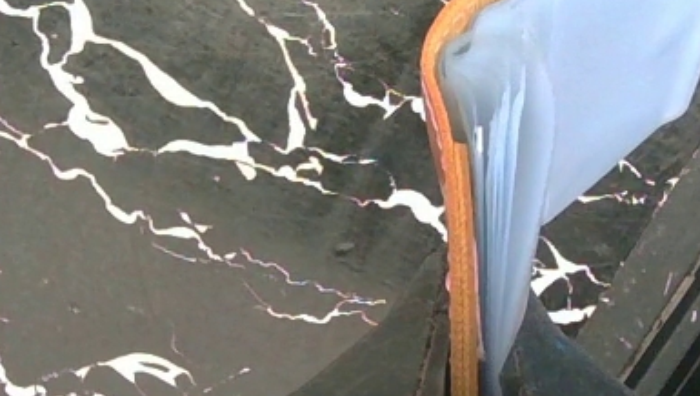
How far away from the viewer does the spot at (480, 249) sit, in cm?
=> 10.0
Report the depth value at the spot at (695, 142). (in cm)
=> 26.7
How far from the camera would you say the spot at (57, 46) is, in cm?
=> 26.9
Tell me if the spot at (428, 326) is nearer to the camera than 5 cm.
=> no
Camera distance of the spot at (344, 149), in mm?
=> 274
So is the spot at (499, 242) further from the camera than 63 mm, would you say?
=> yes
